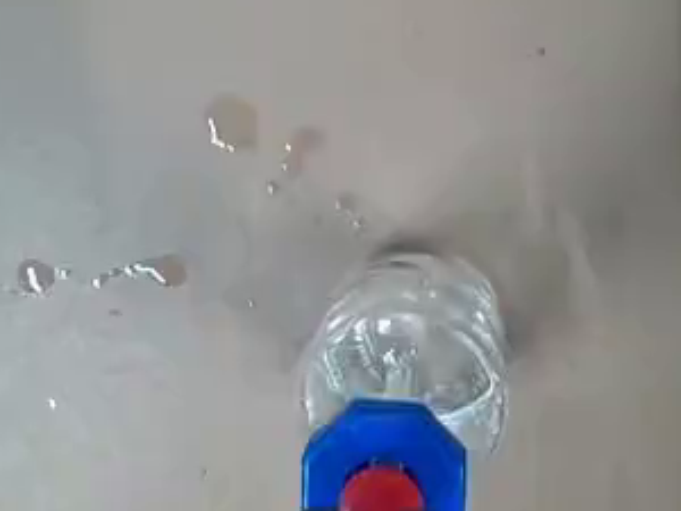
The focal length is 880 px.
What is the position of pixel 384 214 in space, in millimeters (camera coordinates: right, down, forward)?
(14, -13, 279)

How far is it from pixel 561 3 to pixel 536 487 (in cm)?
16.0

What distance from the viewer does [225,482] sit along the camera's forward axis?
0.31 meters

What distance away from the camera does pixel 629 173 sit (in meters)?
0.27

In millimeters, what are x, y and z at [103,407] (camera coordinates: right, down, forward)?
(-81, 52, 311)

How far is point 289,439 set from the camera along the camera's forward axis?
305 mm

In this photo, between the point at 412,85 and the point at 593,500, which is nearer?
the point at 412,85

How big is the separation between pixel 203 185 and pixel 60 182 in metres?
0.05

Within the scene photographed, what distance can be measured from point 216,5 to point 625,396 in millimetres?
180

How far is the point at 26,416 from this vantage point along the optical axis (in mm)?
317

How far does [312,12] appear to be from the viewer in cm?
26.6

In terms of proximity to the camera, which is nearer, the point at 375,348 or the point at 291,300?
the point at 375,348

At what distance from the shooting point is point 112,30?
277mm

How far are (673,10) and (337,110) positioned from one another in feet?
0.34

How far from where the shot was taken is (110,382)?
308 millimetres

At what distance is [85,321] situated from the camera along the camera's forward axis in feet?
1.00

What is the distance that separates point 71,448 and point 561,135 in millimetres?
199

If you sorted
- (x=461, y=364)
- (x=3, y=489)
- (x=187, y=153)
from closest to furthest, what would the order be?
1. (x=461, y=364)
2. (x=187, y=153)
3. (x=3, y=489)

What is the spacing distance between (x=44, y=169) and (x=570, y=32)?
0.17 m

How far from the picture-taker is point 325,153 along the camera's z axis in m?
0.28

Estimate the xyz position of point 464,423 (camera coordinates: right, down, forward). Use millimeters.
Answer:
(30, 40, 208)

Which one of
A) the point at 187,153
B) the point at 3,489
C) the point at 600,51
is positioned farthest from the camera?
the point at 3,489

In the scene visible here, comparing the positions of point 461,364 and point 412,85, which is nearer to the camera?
point 461,364
